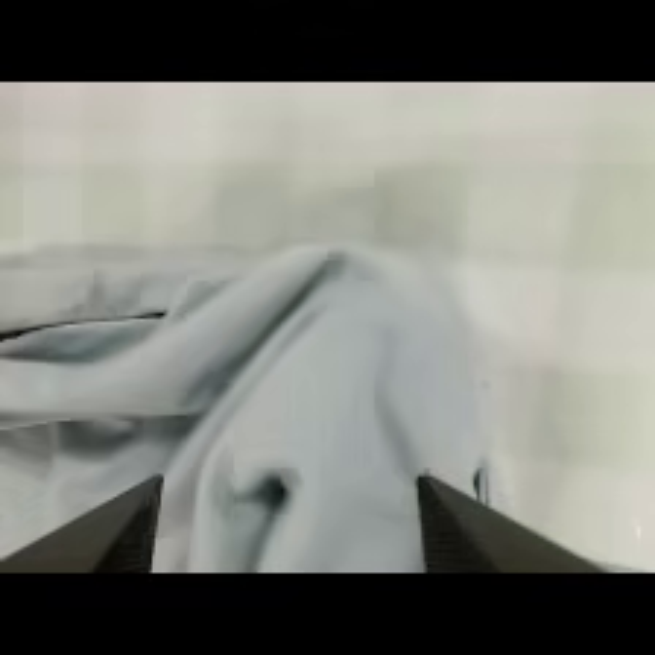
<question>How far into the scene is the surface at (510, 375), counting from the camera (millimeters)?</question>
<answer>278</answer>
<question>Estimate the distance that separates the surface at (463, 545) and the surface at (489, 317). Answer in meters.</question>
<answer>0.140</answer>
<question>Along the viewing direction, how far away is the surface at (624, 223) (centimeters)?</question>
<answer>25.3</answer>
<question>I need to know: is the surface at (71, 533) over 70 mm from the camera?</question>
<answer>yes</answer>
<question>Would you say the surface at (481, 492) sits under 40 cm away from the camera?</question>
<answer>yes</answer>
